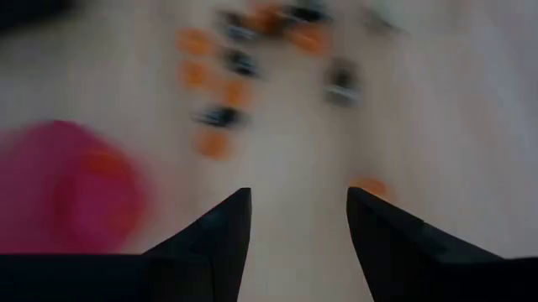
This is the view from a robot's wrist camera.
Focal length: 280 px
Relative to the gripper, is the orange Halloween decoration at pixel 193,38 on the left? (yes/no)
Yes.

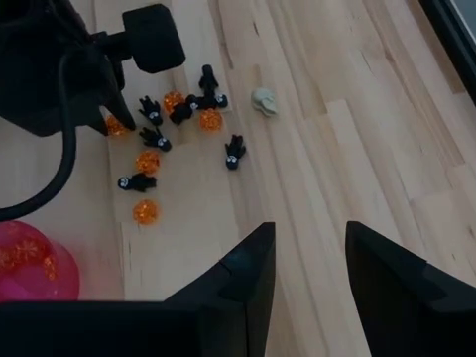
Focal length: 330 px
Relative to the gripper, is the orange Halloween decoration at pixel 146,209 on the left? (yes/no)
Yes.

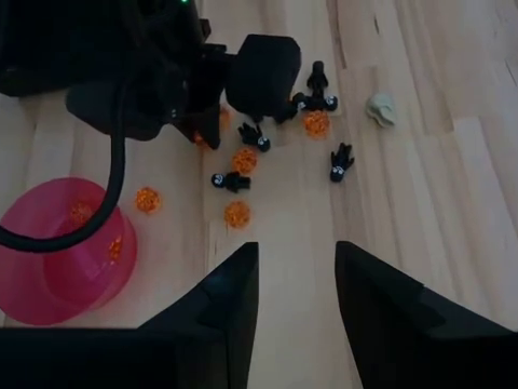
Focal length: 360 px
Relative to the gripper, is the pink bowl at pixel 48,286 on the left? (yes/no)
Yes.

